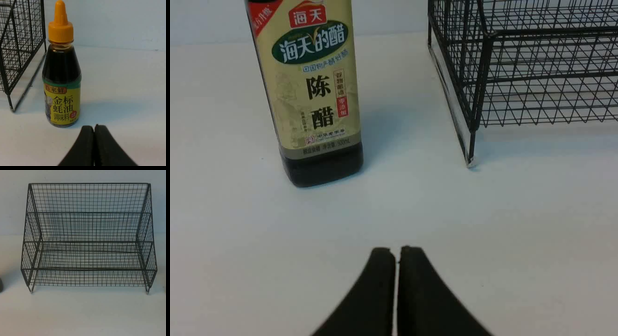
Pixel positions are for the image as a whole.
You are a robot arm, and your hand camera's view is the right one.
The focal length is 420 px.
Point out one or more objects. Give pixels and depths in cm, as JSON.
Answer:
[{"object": "tall bottle", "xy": [312, 93], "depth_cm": 31.0}]

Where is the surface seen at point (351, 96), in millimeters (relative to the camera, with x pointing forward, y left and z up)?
(328, 33, 56)

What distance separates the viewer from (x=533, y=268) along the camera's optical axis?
0.997 feet

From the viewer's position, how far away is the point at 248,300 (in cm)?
28.4

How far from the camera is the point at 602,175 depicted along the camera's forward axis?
1.237ft

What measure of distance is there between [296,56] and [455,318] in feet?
0.81

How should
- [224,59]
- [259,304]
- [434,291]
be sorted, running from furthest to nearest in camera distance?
[224,59] → [259,304] → [434,291]

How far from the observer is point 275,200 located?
355mm

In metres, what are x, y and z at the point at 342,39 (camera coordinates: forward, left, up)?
(0.296, 0.036, 0.090)

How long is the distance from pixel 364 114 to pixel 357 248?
0.580ft

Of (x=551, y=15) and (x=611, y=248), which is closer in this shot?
(x=611, y=248)

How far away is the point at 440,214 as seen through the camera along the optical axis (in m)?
0.34

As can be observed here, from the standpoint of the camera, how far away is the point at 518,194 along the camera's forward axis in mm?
359

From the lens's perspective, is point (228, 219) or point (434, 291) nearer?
point (434, 291)

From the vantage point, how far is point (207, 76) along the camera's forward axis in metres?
0.51

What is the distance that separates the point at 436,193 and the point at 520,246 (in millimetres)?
81

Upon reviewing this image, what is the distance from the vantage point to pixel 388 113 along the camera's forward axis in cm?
45.0

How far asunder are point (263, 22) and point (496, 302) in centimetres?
23.7
